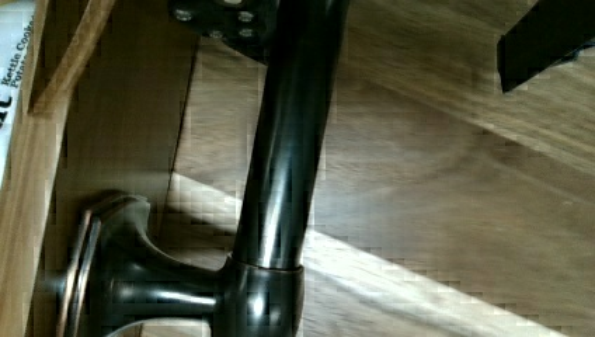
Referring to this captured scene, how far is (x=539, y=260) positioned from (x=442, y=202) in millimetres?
52

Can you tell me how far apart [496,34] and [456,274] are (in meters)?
0.113

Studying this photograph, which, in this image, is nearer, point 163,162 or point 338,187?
point 163,162

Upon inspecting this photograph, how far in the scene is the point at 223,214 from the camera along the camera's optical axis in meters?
0.198

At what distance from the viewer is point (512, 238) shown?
201 millimetres

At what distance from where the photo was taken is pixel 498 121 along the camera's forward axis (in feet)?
0.661

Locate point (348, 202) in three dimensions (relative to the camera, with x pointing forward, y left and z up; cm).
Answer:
(20.0, -2.1, -1.8)

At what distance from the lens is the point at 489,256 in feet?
0.659

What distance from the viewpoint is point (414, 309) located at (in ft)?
0.658

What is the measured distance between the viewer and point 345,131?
0.200 m

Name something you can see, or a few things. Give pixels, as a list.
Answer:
- handle (281, 162)

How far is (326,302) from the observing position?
200 mm

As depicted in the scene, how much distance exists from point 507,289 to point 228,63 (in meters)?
0.166

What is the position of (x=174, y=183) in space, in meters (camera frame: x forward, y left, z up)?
(0.198, 0.059, -0.009)

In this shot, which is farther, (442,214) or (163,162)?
(442,214)

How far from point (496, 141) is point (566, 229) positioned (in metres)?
0.052

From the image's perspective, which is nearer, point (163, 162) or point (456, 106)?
point (163, 162)

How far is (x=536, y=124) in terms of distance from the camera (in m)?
0.202
